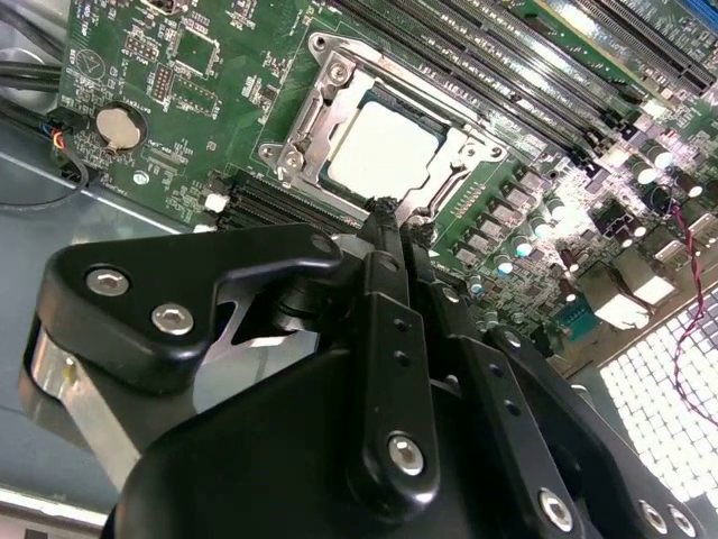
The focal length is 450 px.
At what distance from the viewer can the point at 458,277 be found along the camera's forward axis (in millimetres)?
259

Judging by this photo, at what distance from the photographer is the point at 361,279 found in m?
0.113

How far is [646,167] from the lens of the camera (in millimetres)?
204

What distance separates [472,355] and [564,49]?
5.88 inches

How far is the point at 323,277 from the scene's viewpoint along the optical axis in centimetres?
10.9

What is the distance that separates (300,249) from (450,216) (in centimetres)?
14.3

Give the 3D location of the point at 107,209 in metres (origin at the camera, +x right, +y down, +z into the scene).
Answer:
(-0.128, -0.030, 0.227)

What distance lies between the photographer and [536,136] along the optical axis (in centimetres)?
20.2

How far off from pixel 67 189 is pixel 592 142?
9.97 inches

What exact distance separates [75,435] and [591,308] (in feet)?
0.770

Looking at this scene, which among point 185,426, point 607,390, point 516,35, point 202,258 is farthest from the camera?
point 607,390

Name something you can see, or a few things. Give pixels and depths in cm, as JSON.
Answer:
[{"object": "cpu cover", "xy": [327, 100], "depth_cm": 19.6}]

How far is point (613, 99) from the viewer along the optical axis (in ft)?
0.620

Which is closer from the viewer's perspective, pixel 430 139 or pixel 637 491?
pixel 637 491

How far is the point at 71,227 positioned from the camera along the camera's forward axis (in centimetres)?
20.8

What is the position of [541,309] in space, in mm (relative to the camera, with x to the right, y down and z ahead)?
(112, 26, 270)

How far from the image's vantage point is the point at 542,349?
268mm

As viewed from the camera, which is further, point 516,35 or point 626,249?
point 626,249
